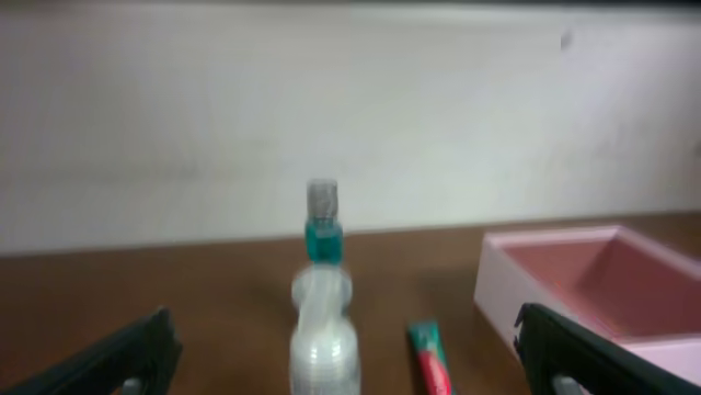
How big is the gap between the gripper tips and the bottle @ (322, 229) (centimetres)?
Approx. 25.7 centimetres
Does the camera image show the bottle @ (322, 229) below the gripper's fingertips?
No
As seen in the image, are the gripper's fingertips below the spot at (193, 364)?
No
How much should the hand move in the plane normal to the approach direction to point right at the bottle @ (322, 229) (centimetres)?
Left: 2.8 centimetres, then down: 11.0 centimetres
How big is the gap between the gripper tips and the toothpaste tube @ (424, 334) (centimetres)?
Approx. 32.6 centimetres
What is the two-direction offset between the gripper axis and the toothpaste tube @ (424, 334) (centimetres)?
Right: 8.0 centimetres, then down: 23.2 centimetres
